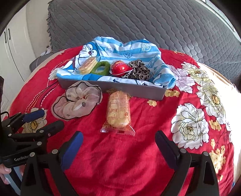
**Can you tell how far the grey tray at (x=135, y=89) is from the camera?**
19.4 centimeters

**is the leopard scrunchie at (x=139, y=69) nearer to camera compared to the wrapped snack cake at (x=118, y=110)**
No

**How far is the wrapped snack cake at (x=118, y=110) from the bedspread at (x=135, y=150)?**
7.6 centimeters

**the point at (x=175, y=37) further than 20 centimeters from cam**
Yes

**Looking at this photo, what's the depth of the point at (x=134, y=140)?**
14.8 centimeters

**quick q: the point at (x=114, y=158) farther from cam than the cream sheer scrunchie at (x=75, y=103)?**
No

